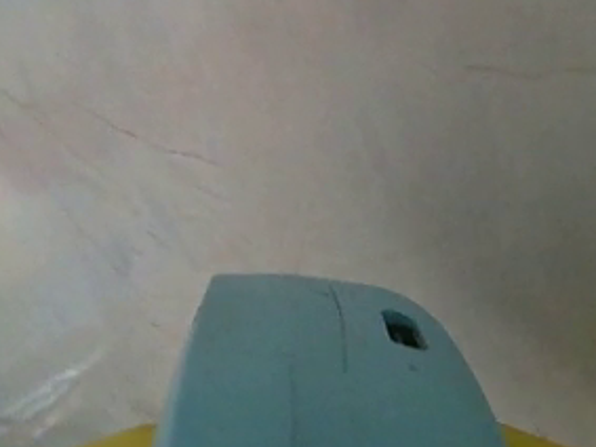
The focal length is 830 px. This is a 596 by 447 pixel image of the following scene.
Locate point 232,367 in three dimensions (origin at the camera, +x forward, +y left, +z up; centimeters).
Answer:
(7.2, 0.6, -1.2)

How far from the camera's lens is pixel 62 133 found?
0.18 m

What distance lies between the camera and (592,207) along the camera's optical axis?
86mm

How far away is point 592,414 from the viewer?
0.327 feet

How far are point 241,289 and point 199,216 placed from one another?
6.6 cm

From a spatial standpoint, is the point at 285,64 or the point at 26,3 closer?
the point at 285,64

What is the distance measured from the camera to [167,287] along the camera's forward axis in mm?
174

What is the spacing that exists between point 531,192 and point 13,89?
13.8 cm

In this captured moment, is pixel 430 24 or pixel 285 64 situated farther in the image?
pixel 285 64

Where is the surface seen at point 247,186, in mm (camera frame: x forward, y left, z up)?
(134, 8, 6)

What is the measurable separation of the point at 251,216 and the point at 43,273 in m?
0.11

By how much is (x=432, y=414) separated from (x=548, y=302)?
3.4 cm

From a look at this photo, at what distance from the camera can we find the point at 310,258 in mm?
130

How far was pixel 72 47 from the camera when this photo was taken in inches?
6.24

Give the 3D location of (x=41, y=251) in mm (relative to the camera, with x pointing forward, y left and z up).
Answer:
(225, 70, -7)

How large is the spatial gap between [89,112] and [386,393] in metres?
0.11

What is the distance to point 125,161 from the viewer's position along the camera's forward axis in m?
0.16

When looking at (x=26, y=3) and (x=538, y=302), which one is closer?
(x=538, y=302)

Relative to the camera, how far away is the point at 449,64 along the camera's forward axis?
9.2 centimetres

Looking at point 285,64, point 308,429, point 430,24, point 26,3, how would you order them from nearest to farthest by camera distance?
1. point 308,429
2. point 430,24
3. point 285,64
4. point 26,3

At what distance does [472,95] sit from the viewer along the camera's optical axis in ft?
0.30

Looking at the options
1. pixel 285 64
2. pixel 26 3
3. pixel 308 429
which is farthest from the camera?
pixel 26 3

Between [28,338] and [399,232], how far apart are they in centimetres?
19.2
